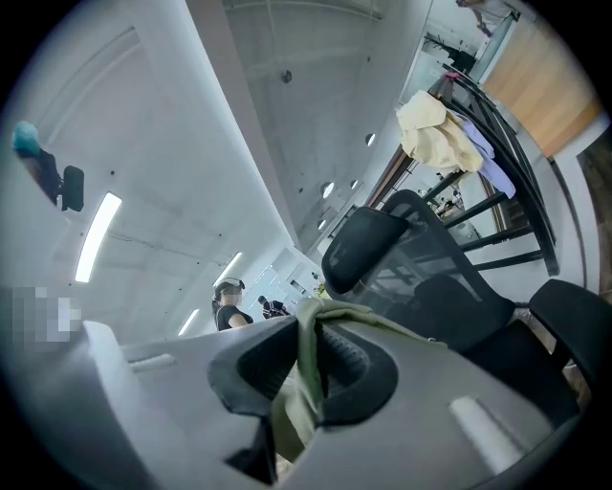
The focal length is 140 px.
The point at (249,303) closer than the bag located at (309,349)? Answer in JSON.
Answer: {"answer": false}
